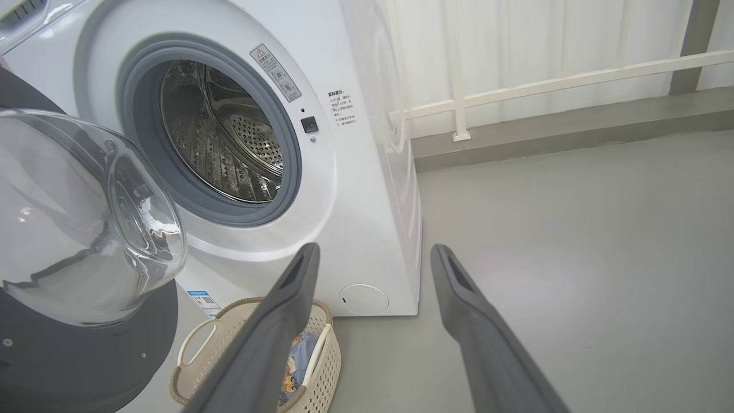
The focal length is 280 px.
**What distance is the surface at x=406, y=106 from the camera at?
A: 1.130 m
B: 1.763 m**
A

**Between the basket at pixel x=321, y=367 and the surface at x=444, y=345, what's the distance?
A: 0.238 m
B: 0.139 m**
A

**What's the spatial distance between the surface at x=123, y=376 and the surface at x=432, y=85?
A: 1.165 m
B: 0.570 m**
A

**Estimate the camera's range to the surface at x=444, y=345.
A: 0.537 m
B: 0.884 m**
A

**Give me the depth of the surface at x=480, y=92.
A: 2.166 m
B: 1.089 m**
B

**In this photo, does the basket at pixel x=321, y=367 lie less than 0.9 m from the point the shot was taken from?
A: No
B: Yes**
B

